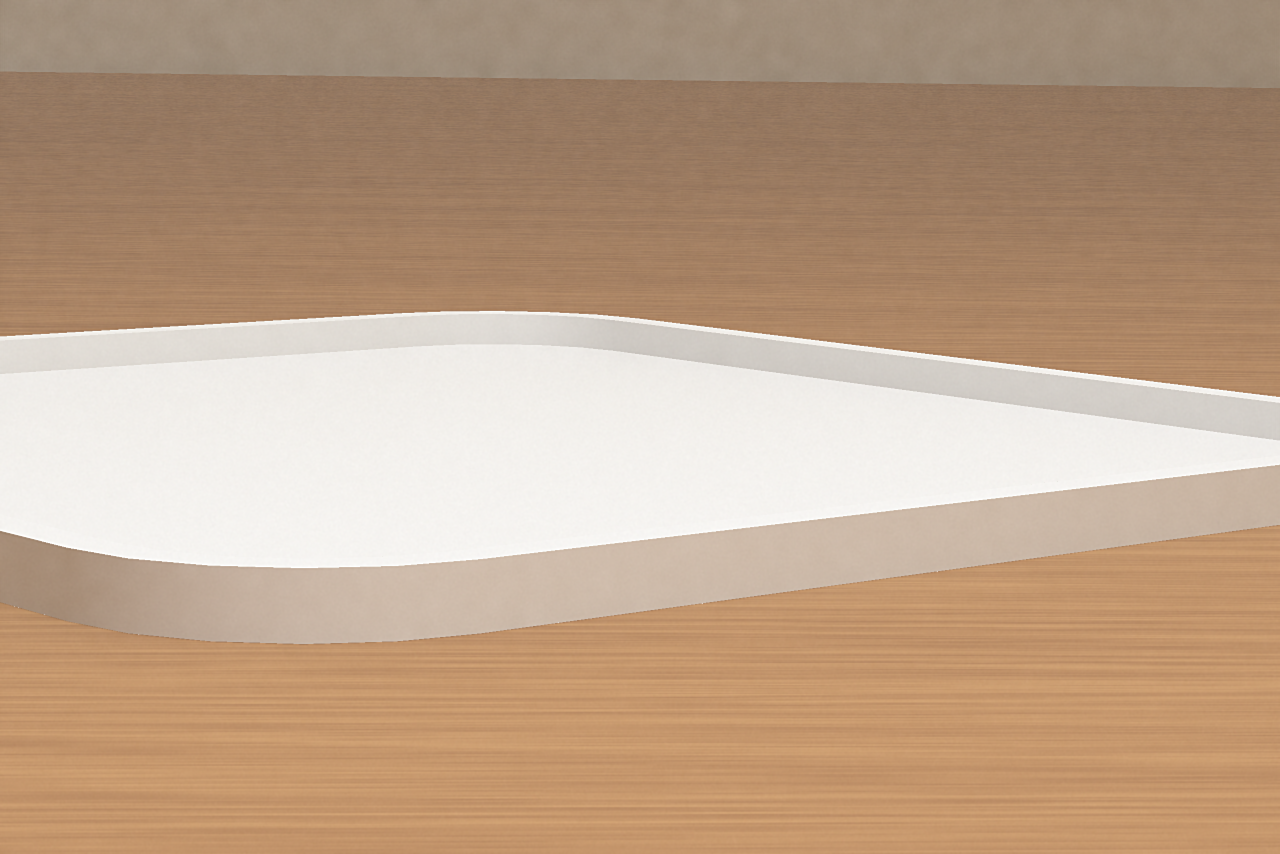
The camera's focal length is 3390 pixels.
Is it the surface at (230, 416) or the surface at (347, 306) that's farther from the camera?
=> surface at (347, 306)
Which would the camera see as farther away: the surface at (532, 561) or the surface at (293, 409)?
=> surface at (293, 409)
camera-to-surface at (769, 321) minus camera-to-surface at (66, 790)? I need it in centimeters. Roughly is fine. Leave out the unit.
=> 59
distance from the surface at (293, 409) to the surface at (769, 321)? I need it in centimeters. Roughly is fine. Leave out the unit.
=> 28
